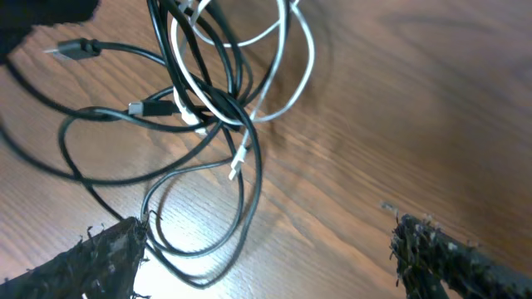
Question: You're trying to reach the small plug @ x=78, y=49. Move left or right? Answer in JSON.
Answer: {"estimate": "left"}

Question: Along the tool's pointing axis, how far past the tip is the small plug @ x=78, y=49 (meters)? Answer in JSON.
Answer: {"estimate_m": 0.076}

